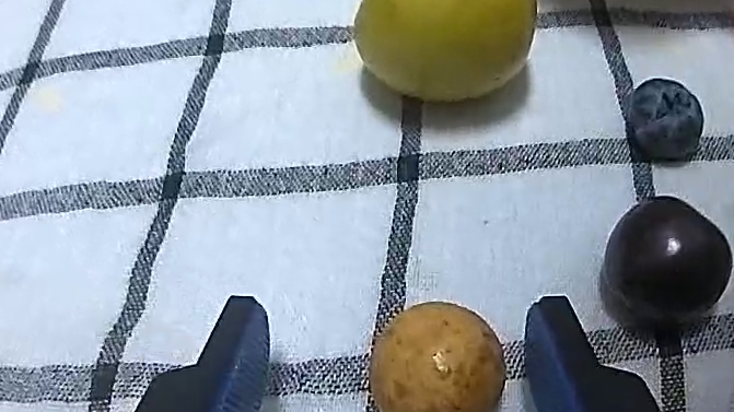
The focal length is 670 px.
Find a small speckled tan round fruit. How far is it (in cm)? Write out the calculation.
Location: (437, 372)
Opposite edges: (370, 374), (504, 374)
Apparent size = 504 − 370 = 134 px
Physical size ≈ 2.5 cm
Depth = focal length × physical size ÷ apparent size = 670 × 2.5 ÷ 134 = 12.5 cm
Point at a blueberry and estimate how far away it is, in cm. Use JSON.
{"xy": [662, 115], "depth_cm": 16.4}
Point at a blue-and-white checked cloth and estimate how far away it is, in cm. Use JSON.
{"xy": [103, 115], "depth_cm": 17.9}
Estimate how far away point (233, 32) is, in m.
0.201
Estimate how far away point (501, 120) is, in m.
0.179
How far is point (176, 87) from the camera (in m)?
0.186
